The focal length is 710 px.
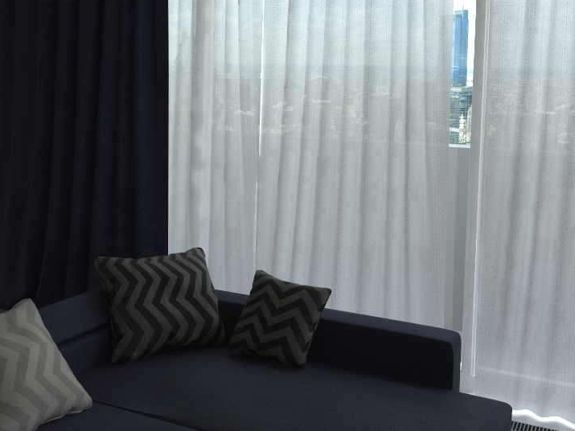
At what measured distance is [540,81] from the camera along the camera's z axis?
3440 millimetres

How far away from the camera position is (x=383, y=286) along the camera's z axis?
3948 mm

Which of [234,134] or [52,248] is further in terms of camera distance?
[52,248]

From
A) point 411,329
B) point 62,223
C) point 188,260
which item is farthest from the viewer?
point 62,223

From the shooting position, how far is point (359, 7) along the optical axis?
3.82 metres

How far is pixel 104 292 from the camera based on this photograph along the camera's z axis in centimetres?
342

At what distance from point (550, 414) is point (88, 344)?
2.23 m

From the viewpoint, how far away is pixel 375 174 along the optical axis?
3.89 metres

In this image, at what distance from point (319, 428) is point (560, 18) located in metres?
2.18

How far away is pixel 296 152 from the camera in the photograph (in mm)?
4097

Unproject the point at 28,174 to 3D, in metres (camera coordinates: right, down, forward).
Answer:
(-1.78, -0.28, 4.86)

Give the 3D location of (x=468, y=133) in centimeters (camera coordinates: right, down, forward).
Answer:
(96, -43, 374)

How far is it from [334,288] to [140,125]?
1555mm

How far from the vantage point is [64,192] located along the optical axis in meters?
4.75

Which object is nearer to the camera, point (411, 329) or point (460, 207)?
point (411, 329)

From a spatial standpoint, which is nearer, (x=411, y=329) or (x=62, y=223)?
(x=411, y=329)

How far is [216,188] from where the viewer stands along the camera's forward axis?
4320 mm

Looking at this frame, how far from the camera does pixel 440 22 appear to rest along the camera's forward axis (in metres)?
3.61

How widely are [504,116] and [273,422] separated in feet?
6.07

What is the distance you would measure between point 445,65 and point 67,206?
2.66 m

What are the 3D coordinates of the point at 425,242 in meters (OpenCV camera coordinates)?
(0.73, 0.14, 3.84)

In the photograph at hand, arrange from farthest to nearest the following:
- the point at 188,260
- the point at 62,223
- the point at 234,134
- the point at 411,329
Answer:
the point at 62,223 → the point at 234,134 → the point at 188,260 → the point at 411,329

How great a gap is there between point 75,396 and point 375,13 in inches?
93.0
